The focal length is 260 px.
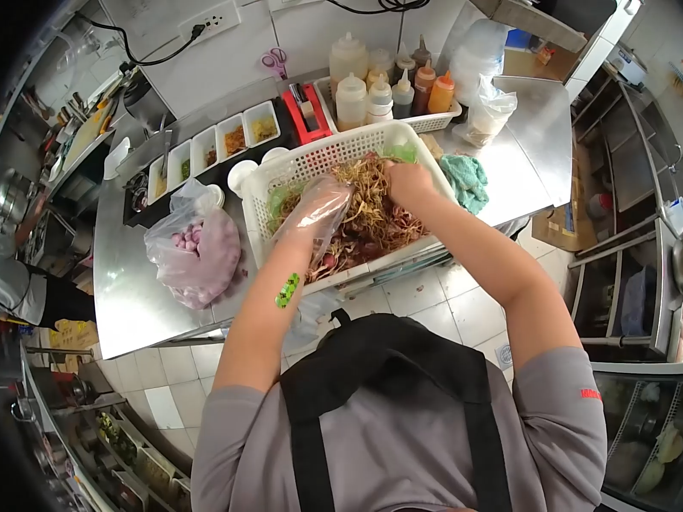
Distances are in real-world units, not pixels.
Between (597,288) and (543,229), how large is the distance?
0.52m

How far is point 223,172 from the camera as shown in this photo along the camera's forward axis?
52.8 centimetres

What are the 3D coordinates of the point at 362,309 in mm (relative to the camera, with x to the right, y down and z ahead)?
(104, 264, 1276)

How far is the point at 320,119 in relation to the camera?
0.51m

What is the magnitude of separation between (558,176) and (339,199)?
627mm

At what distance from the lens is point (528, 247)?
1225mm

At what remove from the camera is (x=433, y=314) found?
123.2 cm

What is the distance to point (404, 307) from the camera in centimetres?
125.2

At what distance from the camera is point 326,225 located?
38.9 cm

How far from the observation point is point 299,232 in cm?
36.2

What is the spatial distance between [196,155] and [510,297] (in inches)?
26.98

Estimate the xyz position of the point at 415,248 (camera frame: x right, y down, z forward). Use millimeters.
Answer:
(120, -12, 416)

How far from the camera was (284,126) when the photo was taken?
512mm

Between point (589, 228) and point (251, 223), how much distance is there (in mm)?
1799

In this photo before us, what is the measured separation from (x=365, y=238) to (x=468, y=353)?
0.26 m

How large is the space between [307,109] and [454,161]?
13.28 inches

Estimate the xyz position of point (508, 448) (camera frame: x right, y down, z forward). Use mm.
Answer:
(124, 150, 129)

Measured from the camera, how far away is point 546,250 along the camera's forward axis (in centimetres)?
119.8
